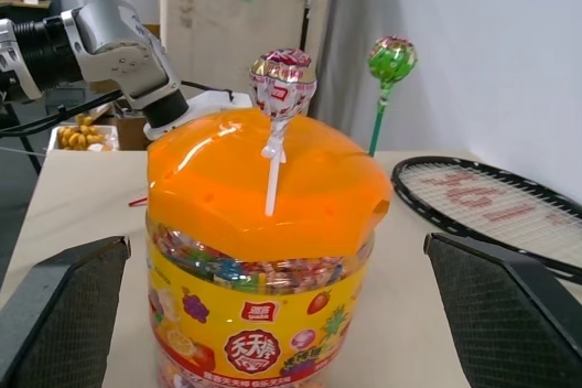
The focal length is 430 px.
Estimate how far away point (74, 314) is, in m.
0.07
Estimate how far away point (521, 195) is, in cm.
71.2
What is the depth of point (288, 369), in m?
0.27
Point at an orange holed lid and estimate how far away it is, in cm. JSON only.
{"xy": [208, 172], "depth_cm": 21.9}
